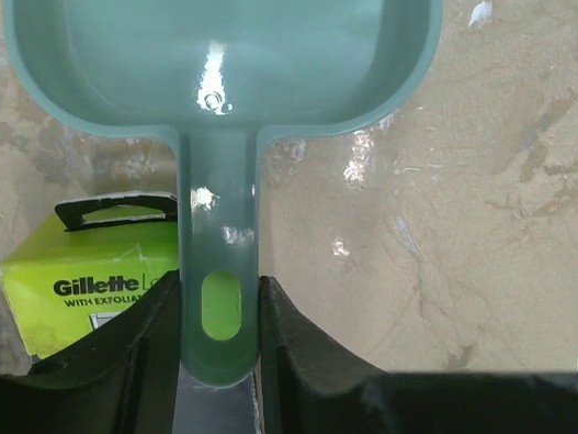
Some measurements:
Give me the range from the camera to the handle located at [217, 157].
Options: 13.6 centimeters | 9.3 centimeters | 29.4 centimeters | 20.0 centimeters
13.6 centimeters
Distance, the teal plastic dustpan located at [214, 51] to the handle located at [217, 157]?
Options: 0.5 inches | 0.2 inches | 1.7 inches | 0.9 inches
1.7 inches
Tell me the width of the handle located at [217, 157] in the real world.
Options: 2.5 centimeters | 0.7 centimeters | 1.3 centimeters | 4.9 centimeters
2.5 centimeters
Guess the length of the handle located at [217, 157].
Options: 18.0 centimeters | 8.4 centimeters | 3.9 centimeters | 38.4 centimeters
8.4 centimeters
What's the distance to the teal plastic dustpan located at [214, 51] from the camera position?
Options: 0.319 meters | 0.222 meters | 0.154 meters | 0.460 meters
0.154 meters
